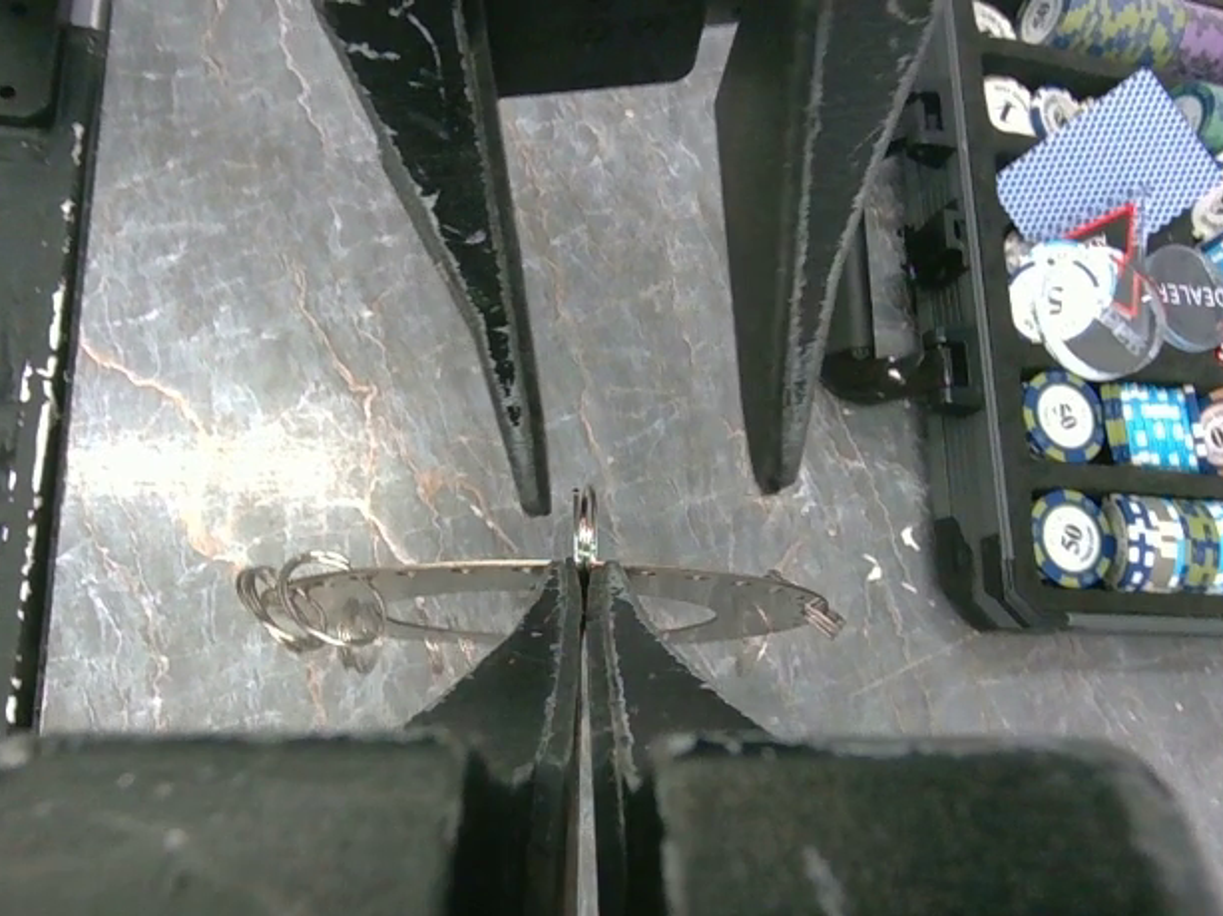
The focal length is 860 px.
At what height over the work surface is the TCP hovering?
19.9 cm.

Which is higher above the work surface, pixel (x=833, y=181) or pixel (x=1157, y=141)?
Pixel (x=833, y=181).

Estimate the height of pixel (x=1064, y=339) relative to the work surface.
6.0 cm.

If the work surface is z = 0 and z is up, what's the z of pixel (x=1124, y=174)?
6.6 cm.

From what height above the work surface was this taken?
34.5 cm.

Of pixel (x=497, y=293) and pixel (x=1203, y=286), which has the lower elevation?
Pixel (x=1203, y=286).

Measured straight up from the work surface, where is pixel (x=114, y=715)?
0.0 cm.

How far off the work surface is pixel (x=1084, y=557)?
5.3 cm.

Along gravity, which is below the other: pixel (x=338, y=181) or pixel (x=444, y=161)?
Pixel (x=338, y=181).

